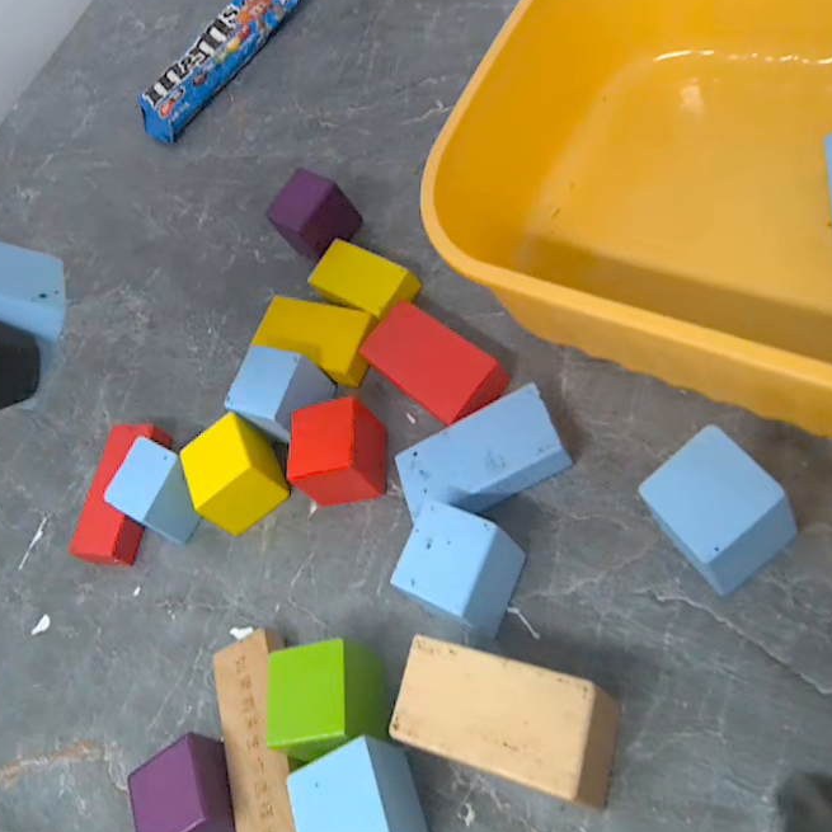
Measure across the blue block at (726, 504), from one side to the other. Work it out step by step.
Physical size ≈ 3.2 cm
Edges: (677, 547), (764, 471)
Apparent size = √((764 - 677)² + (547 - 471)²) = 116 px
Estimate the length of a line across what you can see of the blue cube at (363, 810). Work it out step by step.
Physical size ≈ 3.8 cm
Edges: (296, 830), (416, 795)
Apparent size = √((416 - 296)² + (830 - 795)²) = 125 px
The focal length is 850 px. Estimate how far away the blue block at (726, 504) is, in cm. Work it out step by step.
Depth = focal length × physical size / apparent size = 850 × 3.2 / 116 = 23.4 cm
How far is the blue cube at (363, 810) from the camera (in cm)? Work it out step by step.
Depth = focal length × physical size / apparent size = 850 × 3.8 / 125 = 25.8 cm
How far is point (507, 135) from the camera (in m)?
0.34
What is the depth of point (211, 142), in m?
0.52
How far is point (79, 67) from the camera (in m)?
0.67
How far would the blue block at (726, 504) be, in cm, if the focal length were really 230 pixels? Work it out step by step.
Depth = focal length × physical size / apparent size = 230 × 3.2 / 116 = 6.3 cm
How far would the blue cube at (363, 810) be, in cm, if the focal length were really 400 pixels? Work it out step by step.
Depth = focal length × physical size / apparent size = 400 × 3.8 / 125 = 12.2 cm
